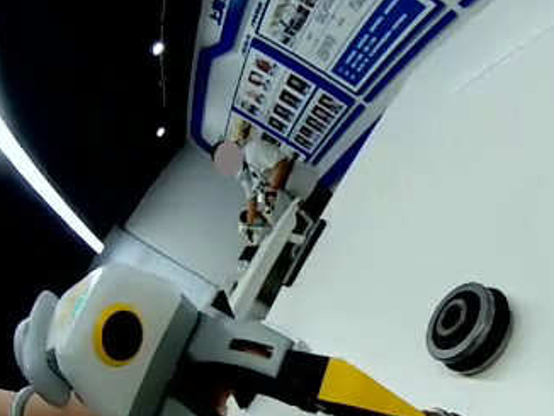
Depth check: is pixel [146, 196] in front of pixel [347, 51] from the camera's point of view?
no
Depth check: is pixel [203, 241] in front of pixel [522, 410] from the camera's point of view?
no
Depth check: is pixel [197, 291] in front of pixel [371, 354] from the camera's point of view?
no
